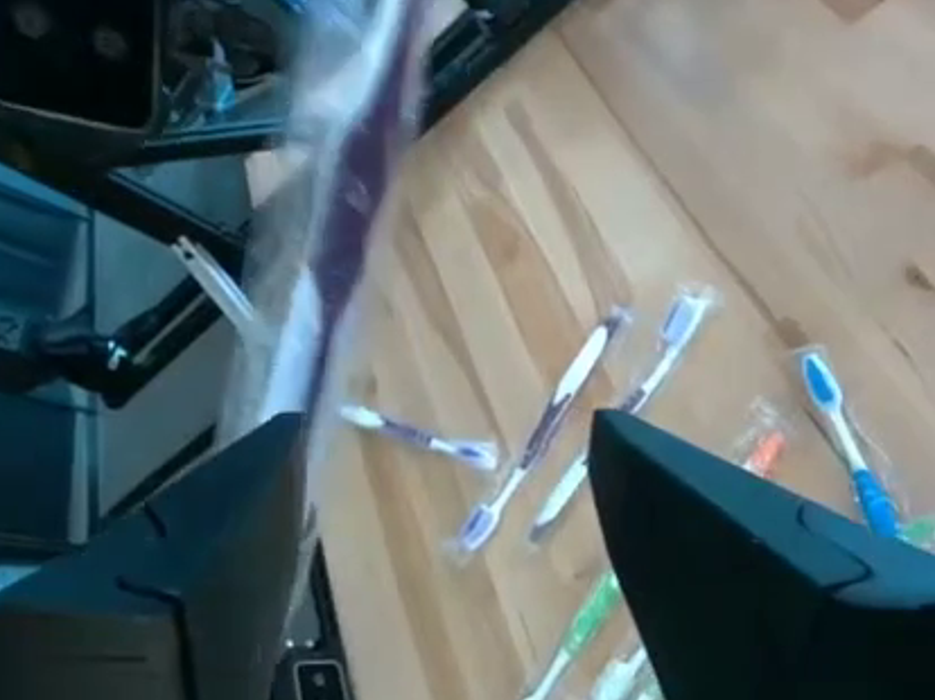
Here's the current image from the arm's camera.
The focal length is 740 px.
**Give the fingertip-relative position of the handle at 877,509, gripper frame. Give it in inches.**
8.9 to the right; 6.1 down; 8.2 forward

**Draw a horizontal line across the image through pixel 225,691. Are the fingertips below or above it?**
above

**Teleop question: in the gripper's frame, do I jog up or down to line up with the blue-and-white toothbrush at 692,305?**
down

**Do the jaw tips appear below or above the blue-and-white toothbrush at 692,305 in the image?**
below

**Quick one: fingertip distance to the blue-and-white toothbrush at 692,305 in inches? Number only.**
15.6

